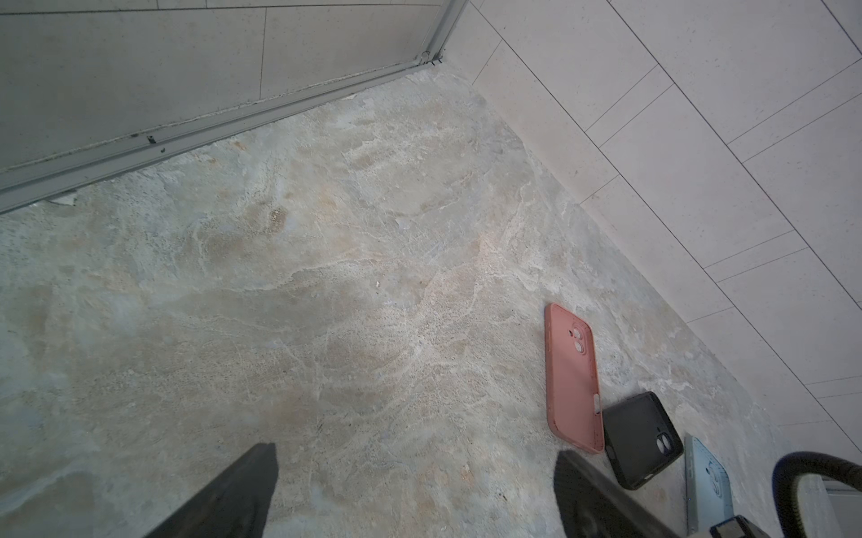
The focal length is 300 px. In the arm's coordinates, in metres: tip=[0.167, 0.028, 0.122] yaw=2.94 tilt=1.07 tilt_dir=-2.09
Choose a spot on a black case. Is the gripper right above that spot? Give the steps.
Black case: pixel (642, 440)
Spot straight below the gripper: (312, 468)
Error right in the picture ≈ 0.390 m
Error up in the picture ≈ 0.026 m
Picture right, in the arm's axes = (cos(yaw), sin(yaw)) = (cos(2.94), sin(2.94)) = (-0.980, 0.200)
Picture up, in the arm's axes = (-sin(yaw), cos(yaw)) = (-0.200, -0.980)
Move = error right * picture right + error up * picture up = 0.390 * (-0.980, 0.200) + 0.026 * (-0.200, -0.980) = (-0.387, 0.053) m
Goal = tip + move = (0.167, 0.028) + (-0.387, 0.053) = (-0.220, 0.081) m
Length of the move = sqrt((-0.387)^2 + 0.053^2) = 0.391 m
Lined up (within 0.02 m)? 0.391 >= 0.02, so no
